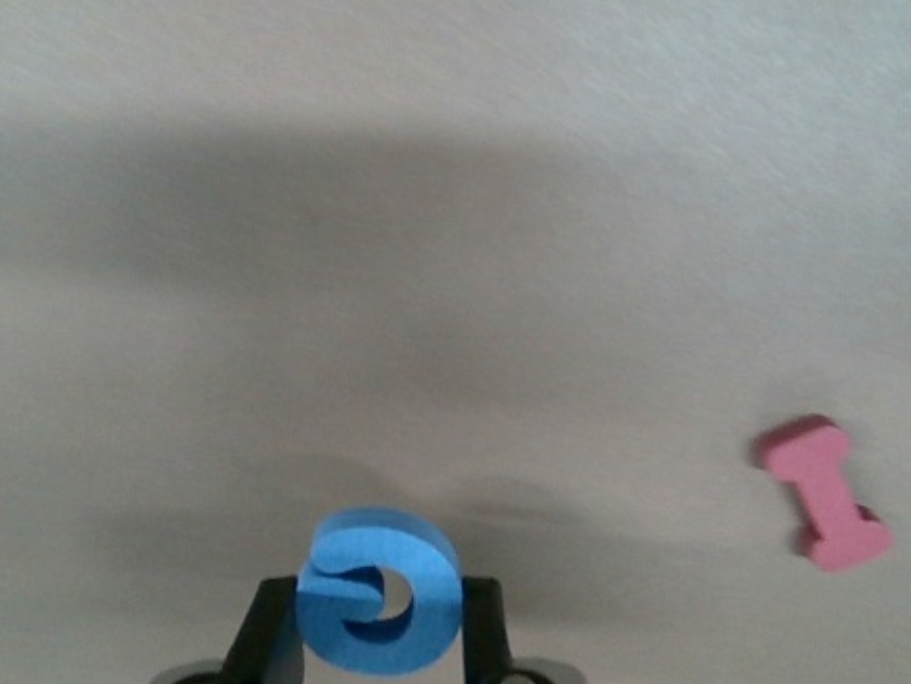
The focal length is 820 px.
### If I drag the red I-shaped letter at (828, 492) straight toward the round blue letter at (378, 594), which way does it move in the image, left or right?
left

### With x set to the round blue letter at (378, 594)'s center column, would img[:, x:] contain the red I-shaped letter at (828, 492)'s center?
yes

